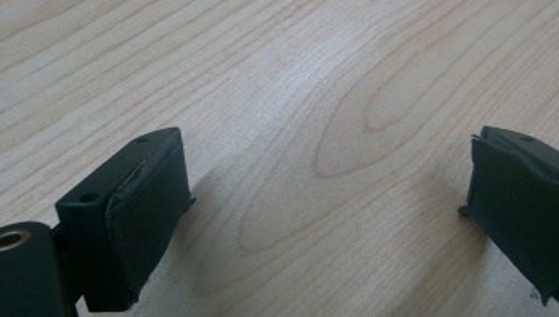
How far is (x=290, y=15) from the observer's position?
13.1 cm

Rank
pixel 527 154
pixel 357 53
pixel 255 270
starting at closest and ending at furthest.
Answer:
pixel 527 154
pixel 255 270
pixel 357 53

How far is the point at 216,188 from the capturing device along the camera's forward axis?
0.105 meters

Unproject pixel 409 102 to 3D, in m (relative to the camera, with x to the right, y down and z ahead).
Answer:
(0.042, -0.018, 0.113)

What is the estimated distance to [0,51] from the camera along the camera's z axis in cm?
13.2

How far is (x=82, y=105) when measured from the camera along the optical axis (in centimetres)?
12.1

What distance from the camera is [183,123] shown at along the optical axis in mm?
115

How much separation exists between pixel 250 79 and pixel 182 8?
0.139 ft

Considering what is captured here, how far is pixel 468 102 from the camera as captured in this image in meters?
0.112

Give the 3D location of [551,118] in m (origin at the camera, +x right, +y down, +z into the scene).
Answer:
(0.088, -0.013, 0.107)

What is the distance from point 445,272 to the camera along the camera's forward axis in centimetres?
9.2

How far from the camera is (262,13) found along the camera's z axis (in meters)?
0.132

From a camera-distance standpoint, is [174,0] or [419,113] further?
[174,0]

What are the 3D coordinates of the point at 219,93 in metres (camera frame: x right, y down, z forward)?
(-0.019, -0.021, 0.119)

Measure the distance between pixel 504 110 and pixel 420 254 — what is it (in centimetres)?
5.6

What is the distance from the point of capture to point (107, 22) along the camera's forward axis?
135mm

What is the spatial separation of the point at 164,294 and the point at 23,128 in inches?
2.86

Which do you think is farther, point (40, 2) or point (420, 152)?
point (40, 2)

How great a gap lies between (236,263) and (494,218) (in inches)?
2.55

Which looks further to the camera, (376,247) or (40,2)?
(40,2)

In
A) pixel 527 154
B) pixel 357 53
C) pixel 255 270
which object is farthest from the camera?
pixel 357 53
